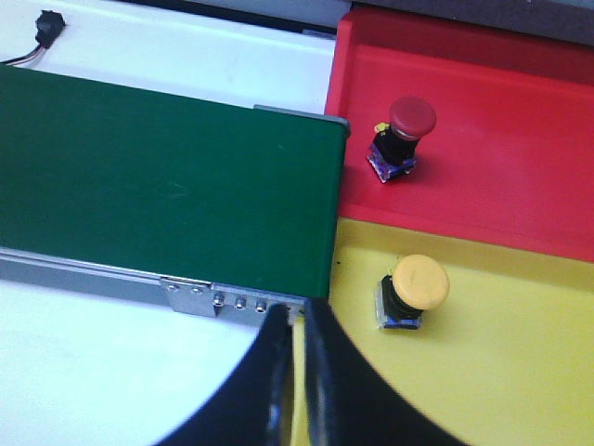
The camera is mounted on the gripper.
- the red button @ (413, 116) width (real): 37 mm
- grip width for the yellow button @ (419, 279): 37 mm
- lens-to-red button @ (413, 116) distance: 366 mm
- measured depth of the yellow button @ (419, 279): 308 mm
